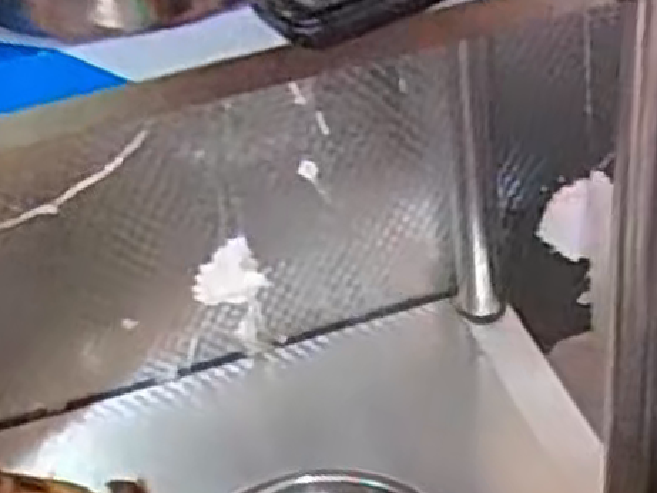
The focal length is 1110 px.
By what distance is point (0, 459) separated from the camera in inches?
36.05

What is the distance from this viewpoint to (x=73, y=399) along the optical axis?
0.935m

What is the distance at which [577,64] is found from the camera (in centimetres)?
86.6

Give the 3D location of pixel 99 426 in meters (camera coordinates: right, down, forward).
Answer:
(-0.180, 0.143, 0.929)

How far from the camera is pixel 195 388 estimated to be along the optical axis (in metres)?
0.947

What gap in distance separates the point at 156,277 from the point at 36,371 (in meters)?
0.128

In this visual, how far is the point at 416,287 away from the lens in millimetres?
980

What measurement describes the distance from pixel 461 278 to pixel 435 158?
0.428ft

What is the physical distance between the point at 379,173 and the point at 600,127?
19.6cm

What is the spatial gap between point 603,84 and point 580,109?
0.029 m

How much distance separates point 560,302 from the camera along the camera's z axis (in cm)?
104.6

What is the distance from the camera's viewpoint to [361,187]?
894 mm

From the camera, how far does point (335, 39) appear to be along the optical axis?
39.7 centimetres

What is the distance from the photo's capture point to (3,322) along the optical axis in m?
0.889

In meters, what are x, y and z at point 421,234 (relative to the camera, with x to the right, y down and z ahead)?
(0.080, -0.011, 0.951)

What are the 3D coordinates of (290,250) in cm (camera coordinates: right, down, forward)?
(-2.9, 0.2, 91.1)

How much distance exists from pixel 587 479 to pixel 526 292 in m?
0.266
